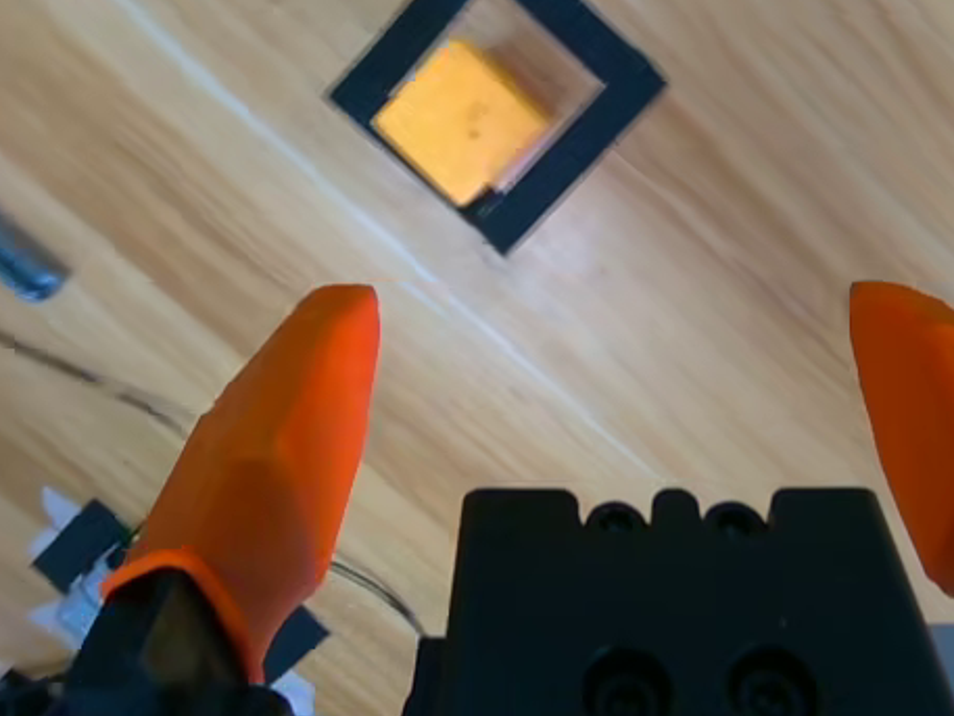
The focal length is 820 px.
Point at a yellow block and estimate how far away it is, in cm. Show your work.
Pixel: (460, 122)
Edges: (414, 75), (508, 169)
Span in the image = sqrt((508 - 414)^2 + (169 - 75)^2) = 133 px
Actual span ≈ 4.3 cm
Distance from the camera = focal length * actual span / span in the image = 820 * 4.3 / 133 = 26.5 cm
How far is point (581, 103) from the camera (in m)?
0.340
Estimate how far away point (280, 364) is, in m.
0.114
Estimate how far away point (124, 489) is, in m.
0.393
